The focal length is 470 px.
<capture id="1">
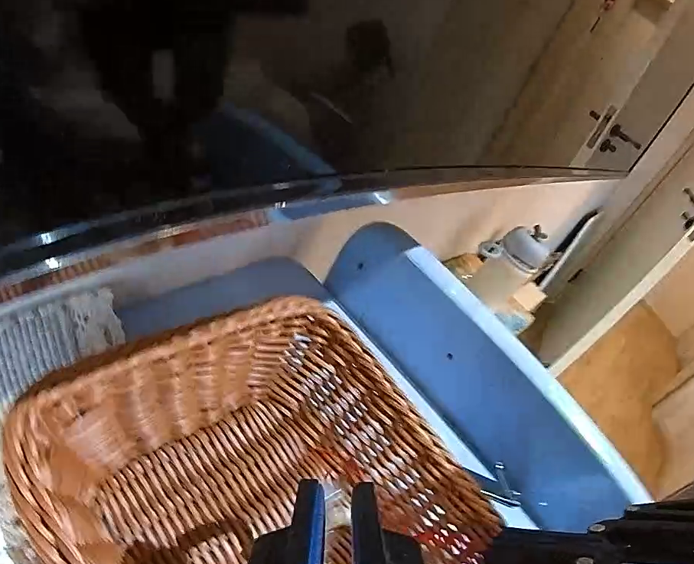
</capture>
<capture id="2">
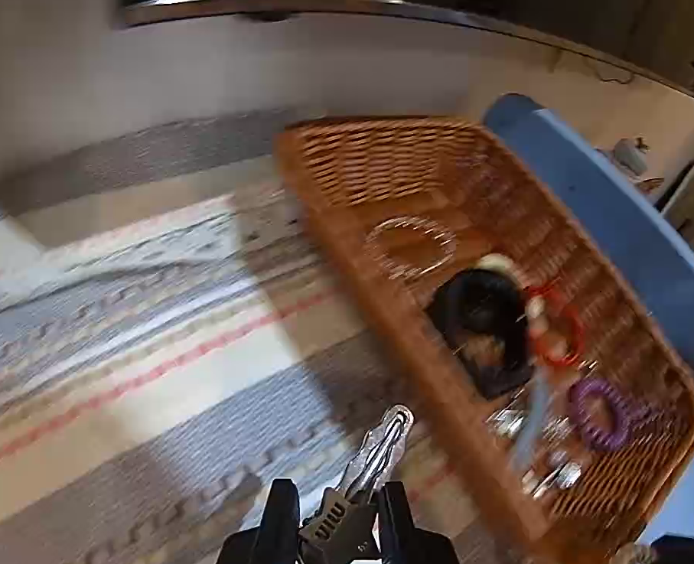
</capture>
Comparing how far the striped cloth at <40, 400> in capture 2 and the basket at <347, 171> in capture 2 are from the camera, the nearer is the striped cloth.
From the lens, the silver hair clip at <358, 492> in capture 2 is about 12 centimetres away.
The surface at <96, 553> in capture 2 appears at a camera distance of 16 centimetres.
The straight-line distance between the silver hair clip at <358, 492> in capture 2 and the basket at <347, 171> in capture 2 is 23 centimetres.
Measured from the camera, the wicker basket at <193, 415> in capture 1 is 23 centimetres away.
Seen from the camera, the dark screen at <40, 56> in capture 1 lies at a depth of 6 centimetres.
